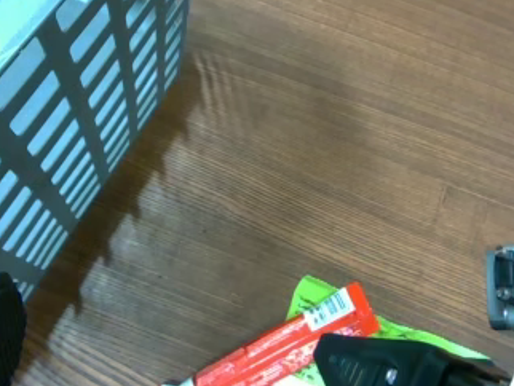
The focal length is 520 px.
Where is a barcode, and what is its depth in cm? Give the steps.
Pixel: (334, 308)
Opposite edges: (307, 320), (350, 298)
Size in pixels = √((350 - 307)² + (320 - 298)²) = 48 px
True size ≈ 3.2 cm
Distance from the camera = focal length · true size / size in pixels = 520 · 3.2 / 48 = 34.7 cm
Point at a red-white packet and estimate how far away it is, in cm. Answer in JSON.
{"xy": [276, 354], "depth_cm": 33.6}
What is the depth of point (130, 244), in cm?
38.1
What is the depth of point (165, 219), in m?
0.392
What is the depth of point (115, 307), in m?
0.362
